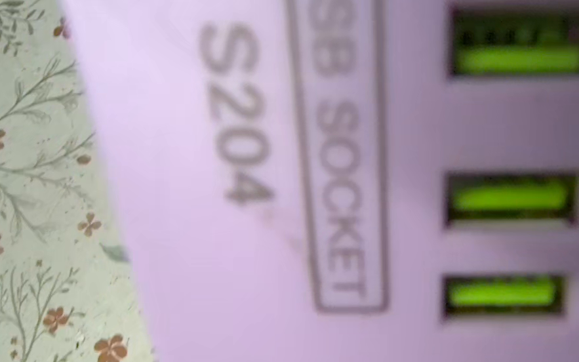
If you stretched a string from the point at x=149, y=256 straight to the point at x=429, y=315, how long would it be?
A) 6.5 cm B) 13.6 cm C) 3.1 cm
C
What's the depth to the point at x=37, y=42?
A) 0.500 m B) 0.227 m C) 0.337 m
C
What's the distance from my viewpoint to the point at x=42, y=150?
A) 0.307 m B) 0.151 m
A
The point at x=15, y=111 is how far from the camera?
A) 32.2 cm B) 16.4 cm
A
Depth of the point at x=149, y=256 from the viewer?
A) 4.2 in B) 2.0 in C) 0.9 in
B
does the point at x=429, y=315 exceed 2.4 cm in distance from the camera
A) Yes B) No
A
